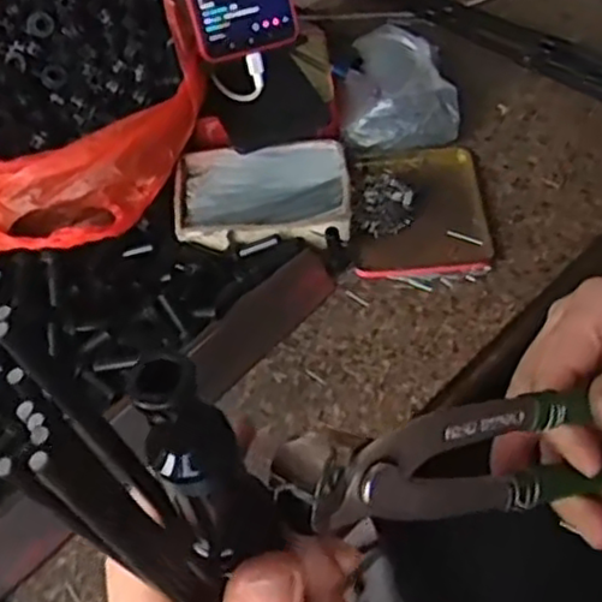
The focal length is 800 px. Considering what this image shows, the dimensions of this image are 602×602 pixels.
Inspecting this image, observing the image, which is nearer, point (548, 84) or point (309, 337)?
point (309, 337)

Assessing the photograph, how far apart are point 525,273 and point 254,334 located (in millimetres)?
197

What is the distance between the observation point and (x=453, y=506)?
0.834 ft

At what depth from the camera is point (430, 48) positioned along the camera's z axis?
0.665 meters

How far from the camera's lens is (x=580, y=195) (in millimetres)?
606

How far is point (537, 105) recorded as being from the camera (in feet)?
2.196

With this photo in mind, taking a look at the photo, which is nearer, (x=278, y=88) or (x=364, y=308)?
(x=364, y=308)

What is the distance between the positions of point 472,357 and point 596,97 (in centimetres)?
28.3

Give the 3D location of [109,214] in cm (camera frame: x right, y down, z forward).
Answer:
(-13.5, -6.1, 56.3)

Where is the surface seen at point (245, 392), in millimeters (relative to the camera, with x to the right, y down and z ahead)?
(-36, 60, 535)

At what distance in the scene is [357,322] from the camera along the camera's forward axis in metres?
0.555

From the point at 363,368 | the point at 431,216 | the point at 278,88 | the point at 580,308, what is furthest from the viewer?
the point at 278,88

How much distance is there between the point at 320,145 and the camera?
0.616 metres

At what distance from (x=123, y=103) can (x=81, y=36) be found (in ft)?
0.220

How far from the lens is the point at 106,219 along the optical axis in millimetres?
565

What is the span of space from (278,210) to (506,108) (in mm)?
225

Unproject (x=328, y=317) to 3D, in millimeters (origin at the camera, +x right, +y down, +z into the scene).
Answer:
(19, 11, 560)

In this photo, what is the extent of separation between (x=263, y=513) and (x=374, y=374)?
0.334 m

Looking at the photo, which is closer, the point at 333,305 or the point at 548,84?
the point at 333,305

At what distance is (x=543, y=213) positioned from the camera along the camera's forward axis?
0.596 m

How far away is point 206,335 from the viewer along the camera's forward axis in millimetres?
545

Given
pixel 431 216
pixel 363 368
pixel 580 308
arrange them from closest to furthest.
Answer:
pixel 580 308
pixel 363 368
pixel 431 216
